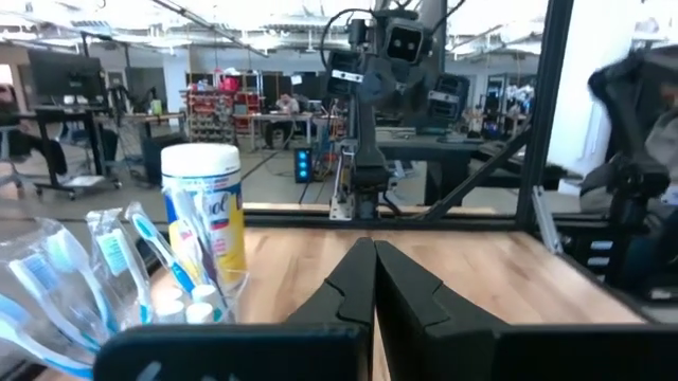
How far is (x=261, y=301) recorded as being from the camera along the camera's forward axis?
488 mm

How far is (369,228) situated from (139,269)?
55.4 cm

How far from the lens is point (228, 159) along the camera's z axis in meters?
0.479

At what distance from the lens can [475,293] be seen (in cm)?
53.0

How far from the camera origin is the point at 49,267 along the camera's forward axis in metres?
0.240

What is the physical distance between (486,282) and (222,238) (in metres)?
0.423

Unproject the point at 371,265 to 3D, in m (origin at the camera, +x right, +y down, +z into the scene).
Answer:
(0.007, 0.018, 0.085)

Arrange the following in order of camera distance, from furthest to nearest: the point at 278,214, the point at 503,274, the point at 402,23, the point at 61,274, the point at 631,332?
1. the point at 278,214
2. the point at 503,274
3. the point at 402,23
4. the point at 61,274
5. the point at 631,332

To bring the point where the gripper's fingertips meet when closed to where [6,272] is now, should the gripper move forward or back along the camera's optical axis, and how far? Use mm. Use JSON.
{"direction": "forward", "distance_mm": 115}

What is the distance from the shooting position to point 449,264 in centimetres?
61.8

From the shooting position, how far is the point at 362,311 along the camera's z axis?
62 millimetres

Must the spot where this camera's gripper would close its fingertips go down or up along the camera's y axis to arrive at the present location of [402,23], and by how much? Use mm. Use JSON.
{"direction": "up", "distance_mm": 233}

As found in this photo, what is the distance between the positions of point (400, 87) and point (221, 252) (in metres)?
0.337

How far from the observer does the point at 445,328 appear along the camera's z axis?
2.18 inches

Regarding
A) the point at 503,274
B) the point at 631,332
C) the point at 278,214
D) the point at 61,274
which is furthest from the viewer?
the point at 278,214

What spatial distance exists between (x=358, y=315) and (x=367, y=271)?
20 millimetres

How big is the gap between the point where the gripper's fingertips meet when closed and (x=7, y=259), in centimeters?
25.8

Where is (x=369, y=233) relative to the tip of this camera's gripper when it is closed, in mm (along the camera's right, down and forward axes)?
(48, 66, 631)

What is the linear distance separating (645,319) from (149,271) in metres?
0.748

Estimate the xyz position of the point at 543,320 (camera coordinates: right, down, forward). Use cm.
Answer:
(28.0, 17.5, 47.0)

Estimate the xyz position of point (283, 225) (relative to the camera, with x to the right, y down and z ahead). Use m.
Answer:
(-0.131, 0.072, 0.765)

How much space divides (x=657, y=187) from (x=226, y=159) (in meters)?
0.897

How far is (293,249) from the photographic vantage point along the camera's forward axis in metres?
0.653

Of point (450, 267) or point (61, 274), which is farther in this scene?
point (450, 267)

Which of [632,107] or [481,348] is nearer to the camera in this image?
[481,348]

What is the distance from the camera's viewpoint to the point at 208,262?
15.23 inches

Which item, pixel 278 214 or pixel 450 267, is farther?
pixel 278 214
